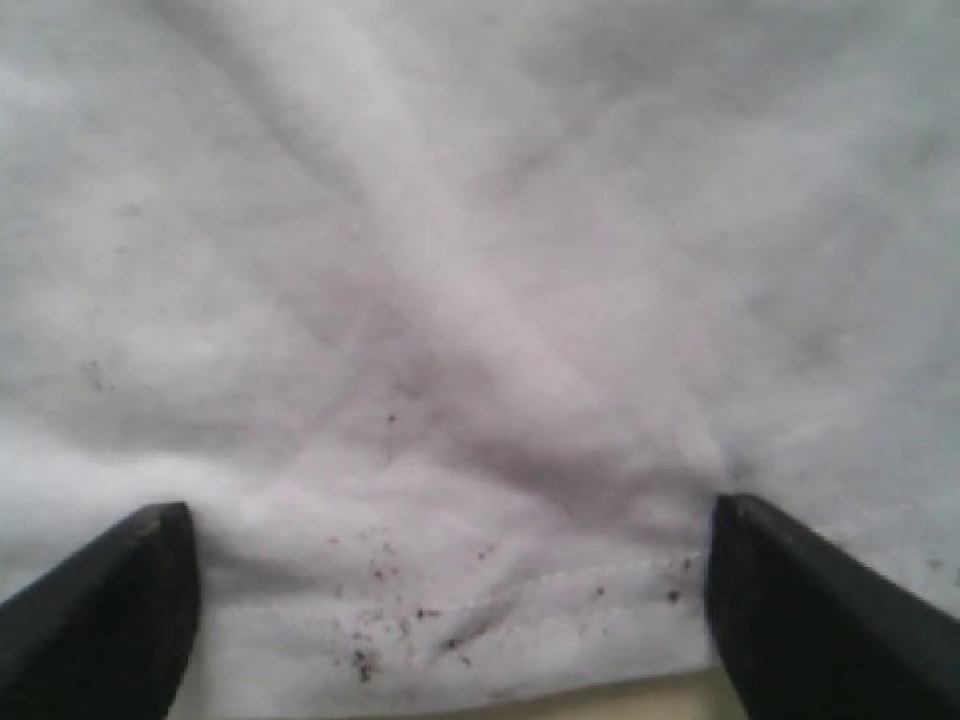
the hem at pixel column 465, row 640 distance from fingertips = 1.3 cm
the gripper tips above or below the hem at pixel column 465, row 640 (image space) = above
